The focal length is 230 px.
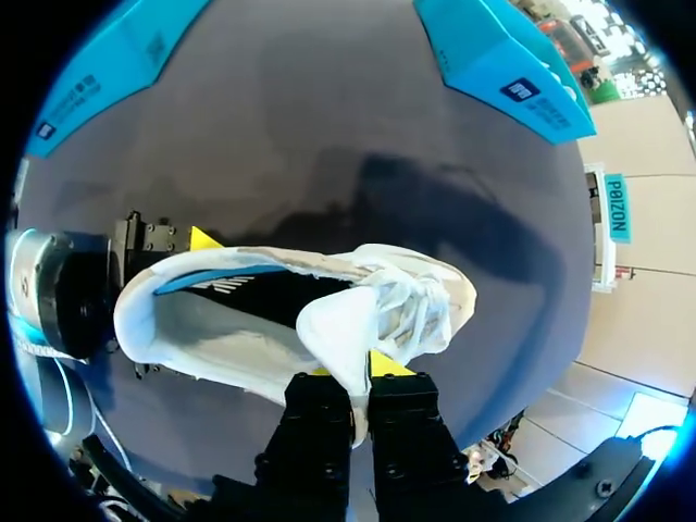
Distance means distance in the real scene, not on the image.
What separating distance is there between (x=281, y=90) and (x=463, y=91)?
26.4 cm

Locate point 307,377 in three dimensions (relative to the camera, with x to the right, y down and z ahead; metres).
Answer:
(-0.024, 0.047, 0.088)

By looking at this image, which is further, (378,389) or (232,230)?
(232,230)

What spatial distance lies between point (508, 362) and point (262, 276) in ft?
1.321

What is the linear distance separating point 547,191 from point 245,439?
64.9 centimetres

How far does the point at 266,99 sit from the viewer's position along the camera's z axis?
177 mm

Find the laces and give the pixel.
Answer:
(420, 310)

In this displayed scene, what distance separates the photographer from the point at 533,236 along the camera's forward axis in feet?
1.037

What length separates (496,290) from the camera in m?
0.289

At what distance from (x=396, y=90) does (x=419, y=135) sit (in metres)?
0.069

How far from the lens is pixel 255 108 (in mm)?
175

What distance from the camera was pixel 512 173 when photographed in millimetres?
290

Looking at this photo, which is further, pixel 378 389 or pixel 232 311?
pixel 232 311

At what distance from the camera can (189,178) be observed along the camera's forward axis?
16.3cm

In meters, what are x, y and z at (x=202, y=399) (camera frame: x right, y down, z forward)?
(-0.180, 0.149, 0.177)

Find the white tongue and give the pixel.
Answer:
(336, 326)

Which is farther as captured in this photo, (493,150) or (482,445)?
(482,445)

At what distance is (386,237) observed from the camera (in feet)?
0.754

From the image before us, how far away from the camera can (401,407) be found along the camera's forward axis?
7.2 cm
